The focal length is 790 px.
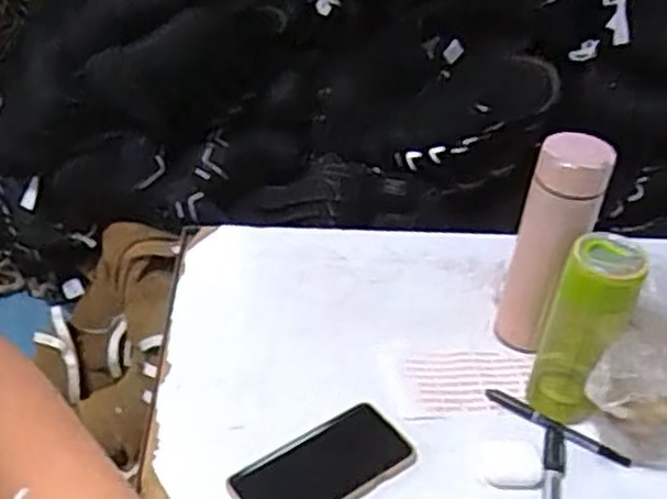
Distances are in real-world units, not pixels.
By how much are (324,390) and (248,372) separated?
0.269 ft

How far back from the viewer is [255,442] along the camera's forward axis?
0.733 m

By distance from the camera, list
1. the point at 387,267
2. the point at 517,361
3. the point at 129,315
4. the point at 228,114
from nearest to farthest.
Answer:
the point at 517,361 → the point at 387,267 → the point at 129,315 → the point at 228,114

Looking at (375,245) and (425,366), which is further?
(375,245)

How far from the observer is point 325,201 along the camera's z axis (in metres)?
1.644

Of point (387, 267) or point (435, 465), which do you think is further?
point (387, 267)

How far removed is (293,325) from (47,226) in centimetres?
125.6

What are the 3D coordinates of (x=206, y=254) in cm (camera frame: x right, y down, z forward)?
(-15.7, 0.6, 97.0)

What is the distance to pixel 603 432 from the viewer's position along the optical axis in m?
0.766

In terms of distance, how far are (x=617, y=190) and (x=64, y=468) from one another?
5.829ft

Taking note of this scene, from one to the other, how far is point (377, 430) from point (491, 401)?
0.129m

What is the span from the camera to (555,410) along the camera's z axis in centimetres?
78.2

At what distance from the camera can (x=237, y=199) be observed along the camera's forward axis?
1.684m

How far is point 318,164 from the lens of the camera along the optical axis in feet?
5.485

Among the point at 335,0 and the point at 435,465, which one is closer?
the point at 435,465

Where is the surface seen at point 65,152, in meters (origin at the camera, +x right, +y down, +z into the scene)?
(-0.642, -0.233, 1.880)

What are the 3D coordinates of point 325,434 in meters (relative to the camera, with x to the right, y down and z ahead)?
(-0.007, 0.173, 0.736)

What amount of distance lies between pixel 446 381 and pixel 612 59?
121.7 cm

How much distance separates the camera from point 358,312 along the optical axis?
0.897 metres

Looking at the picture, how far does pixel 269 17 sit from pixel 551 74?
657 millimetres

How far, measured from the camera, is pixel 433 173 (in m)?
1.790

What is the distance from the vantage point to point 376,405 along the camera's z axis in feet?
2.543

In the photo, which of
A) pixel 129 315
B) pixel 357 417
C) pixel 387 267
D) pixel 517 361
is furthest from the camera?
pixel 129 315
